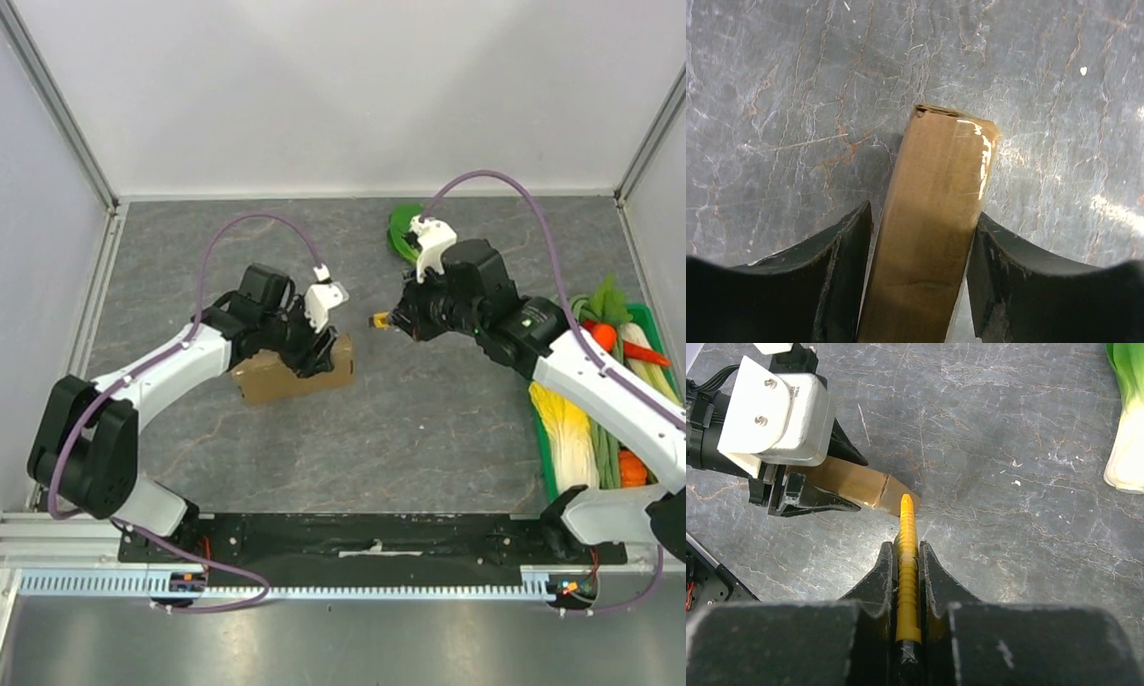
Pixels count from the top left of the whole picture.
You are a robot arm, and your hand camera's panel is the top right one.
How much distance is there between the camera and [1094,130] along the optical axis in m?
0.253

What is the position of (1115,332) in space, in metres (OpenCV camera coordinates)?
(0.028, 0.023, 0.040)

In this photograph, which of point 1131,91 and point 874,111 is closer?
point 874,111

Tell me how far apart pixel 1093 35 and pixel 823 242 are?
285mm

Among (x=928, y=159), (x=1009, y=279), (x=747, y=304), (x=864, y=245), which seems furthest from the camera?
(x=864, y=245)

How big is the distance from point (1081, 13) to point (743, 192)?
32.6cm

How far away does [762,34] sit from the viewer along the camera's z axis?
0.713 feet

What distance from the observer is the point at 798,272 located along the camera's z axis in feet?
0.200

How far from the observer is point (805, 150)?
0.225 m

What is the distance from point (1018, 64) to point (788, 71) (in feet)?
0.629

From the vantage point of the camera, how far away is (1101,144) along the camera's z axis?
255mm

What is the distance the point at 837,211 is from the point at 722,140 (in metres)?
0.105

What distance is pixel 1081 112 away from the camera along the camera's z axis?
9.87 inches

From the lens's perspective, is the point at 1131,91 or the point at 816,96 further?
the point at 1131,91

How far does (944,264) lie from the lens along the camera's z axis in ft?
0.338

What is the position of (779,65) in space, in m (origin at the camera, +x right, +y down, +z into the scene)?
(-0.111, -0.085, 0.220)

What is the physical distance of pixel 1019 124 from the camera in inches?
9.63
